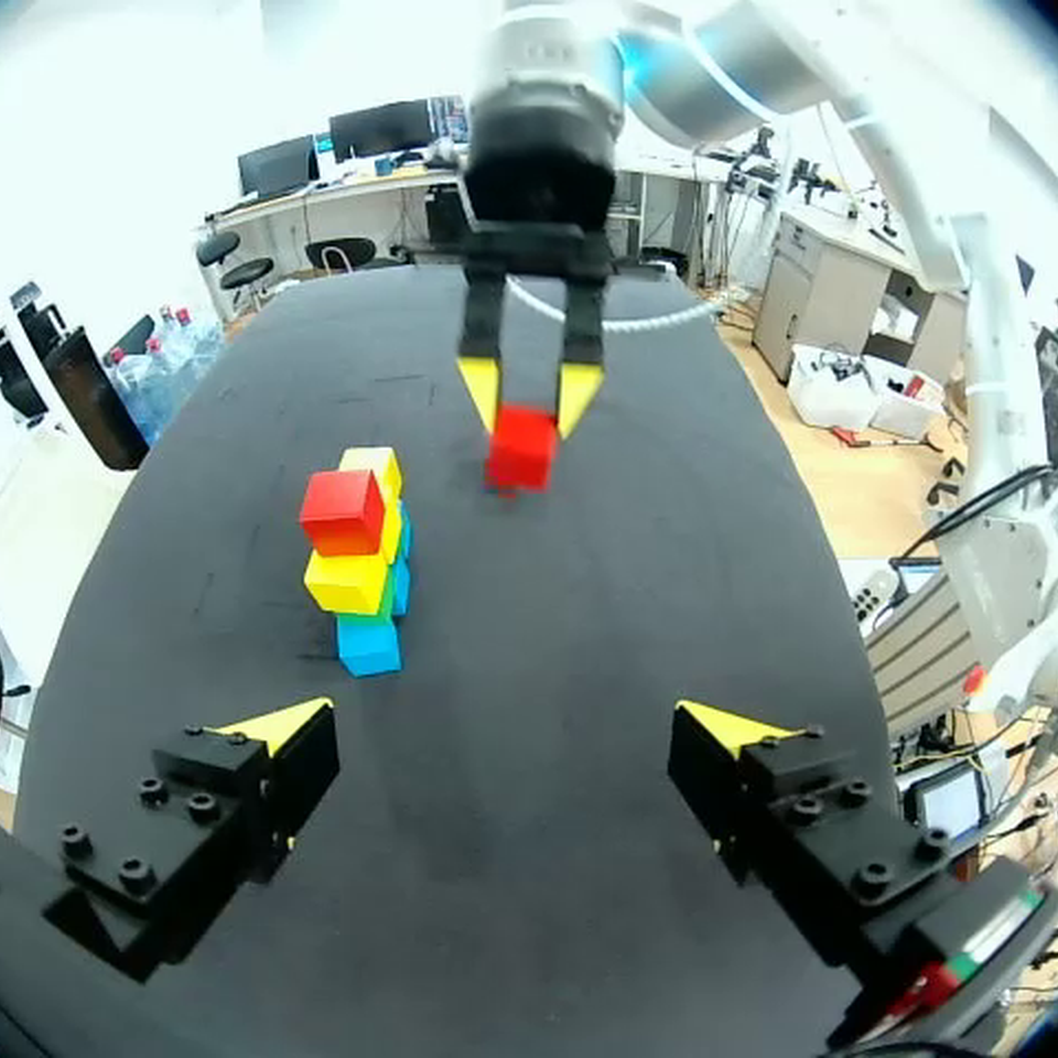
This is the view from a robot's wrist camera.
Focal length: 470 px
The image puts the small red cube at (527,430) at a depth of 8.7 inches.
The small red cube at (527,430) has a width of 1.2 inches.
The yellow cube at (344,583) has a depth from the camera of 8.1 inches.
